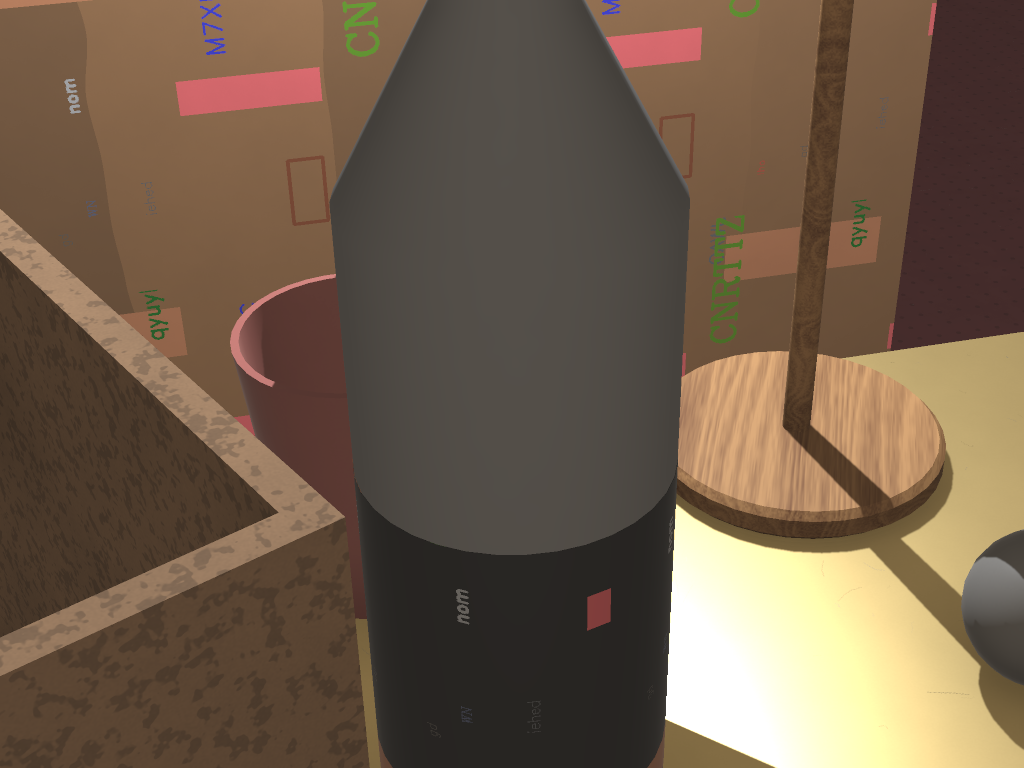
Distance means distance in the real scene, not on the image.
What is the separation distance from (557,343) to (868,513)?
311mm

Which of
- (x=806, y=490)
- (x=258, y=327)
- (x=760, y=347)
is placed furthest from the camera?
(x=760, y=347)

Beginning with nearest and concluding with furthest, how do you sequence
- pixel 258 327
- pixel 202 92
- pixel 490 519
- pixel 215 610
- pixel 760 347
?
pixel 215 610 < pixel 490 519 < pixel 258 327 < pixel 202 92 < pixel 760 347

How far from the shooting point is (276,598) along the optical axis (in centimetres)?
29.8

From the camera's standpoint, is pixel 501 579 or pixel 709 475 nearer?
pixel 501 579

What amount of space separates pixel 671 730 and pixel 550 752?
0.13 meters

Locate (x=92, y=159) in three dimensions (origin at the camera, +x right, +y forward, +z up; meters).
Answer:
(-0.264, 0.992, 0.141)

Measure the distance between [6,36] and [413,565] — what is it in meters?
0.65

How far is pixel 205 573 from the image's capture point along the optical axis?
28.7cm

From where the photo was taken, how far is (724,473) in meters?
0.65

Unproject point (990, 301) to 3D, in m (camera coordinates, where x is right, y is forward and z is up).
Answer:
(0.639, 2.106, 0.110)

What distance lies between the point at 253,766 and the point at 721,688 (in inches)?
11.27

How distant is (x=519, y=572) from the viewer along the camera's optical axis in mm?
395

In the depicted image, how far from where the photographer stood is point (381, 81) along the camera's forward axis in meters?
1.01

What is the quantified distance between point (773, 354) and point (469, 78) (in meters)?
0.41

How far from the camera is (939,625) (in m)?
0.59

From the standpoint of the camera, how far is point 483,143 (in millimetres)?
347

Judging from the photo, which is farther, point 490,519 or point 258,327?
point 258,327

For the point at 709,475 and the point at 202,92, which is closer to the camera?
the point at 709,475

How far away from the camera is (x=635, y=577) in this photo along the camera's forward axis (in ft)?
1.35

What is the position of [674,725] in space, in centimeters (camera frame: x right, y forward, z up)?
(5.7, 55.4, -12.0)

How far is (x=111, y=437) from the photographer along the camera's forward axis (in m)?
0.37

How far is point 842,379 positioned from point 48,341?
1.371 ft
